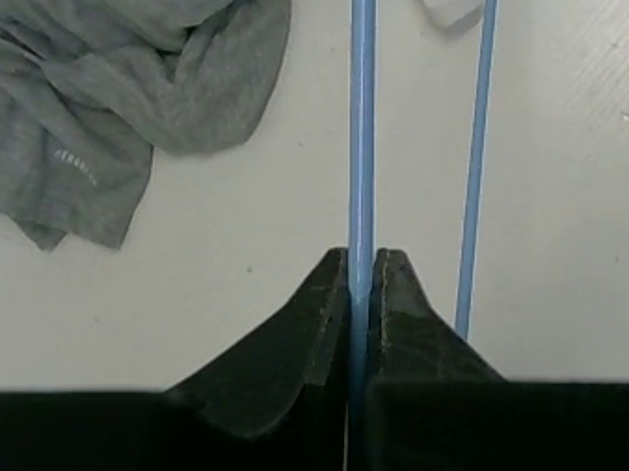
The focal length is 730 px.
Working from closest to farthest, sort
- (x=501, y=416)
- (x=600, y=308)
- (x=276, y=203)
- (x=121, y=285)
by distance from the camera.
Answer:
(x=501, y=416) → (x=600, y=308) → (x=276, y=203) → (x=121, y=285)

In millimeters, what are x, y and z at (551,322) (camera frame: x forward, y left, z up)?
(396, -131, -49)

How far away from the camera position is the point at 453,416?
0.110 feet

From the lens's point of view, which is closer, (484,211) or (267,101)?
(484,211)

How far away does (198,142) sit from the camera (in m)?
0.447

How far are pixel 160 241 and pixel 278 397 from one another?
42.4 centimetres

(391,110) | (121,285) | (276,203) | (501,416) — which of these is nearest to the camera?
(501,416)

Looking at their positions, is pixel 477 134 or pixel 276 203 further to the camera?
pixel 276 203

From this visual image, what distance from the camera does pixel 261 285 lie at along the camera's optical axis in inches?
18.27

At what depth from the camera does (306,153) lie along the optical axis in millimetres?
443

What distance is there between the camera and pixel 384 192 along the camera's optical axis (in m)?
0.426

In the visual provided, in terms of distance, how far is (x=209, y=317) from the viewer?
481 millimetres

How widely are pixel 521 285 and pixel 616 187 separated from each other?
7.5cm

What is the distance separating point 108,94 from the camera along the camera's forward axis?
44.4 centimetres

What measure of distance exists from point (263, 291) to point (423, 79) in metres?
0.165

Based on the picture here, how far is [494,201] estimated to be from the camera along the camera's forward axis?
1.318 feet

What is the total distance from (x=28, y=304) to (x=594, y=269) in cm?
38.3

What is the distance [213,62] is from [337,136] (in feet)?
0.277

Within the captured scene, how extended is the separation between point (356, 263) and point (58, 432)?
9.9cm

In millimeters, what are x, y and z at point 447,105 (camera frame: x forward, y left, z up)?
(406, -76, 74)

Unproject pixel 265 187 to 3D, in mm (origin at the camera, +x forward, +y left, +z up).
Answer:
(456, 30, 30)

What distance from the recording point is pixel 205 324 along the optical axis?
1.583 feet

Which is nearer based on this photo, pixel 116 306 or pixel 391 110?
pixel 391 110
